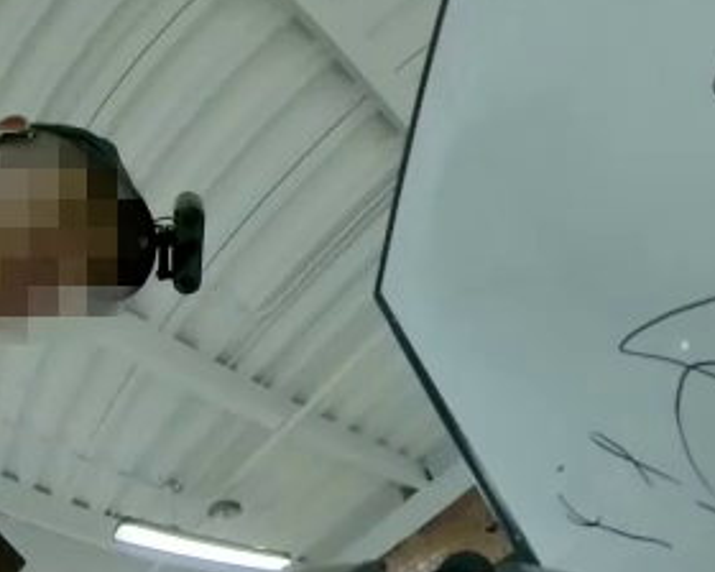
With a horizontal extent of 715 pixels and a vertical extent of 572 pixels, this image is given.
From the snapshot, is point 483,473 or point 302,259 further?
point 302,259

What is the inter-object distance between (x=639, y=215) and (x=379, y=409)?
2.492 meters

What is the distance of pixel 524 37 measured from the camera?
0.304 metres

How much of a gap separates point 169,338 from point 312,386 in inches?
33.68

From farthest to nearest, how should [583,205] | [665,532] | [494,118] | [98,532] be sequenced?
1. [98,532]
2. [494,118]
3. [583,205]
4. [665,532]

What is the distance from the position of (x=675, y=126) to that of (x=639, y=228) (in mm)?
61

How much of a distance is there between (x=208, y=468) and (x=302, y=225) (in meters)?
1.737

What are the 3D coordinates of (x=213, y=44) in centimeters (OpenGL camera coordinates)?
(-58.5, 95.4, -146.0)

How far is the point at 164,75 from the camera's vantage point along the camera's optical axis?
1469 millimetres

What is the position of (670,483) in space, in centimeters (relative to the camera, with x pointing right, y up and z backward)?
(16.2, -9.9, -14.0)

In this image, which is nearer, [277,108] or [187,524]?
[277,108]

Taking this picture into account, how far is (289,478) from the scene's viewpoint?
102.21 inches

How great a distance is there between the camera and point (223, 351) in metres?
2.058

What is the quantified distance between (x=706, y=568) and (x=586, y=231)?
8.40 inches

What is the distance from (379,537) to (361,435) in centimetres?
102.1

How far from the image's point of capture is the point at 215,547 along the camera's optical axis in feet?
6.879

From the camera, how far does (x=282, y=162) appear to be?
1717mm

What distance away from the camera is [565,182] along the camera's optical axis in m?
0.248

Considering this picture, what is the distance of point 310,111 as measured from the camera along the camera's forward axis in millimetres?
1646

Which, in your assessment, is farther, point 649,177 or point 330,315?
point 330,315

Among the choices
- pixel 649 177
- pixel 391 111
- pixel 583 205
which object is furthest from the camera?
pixel 391 111

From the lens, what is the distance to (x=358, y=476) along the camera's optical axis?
2.793 m

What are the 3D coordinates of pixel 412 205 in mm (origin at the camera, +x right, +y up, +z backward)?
(72, 110, -525)
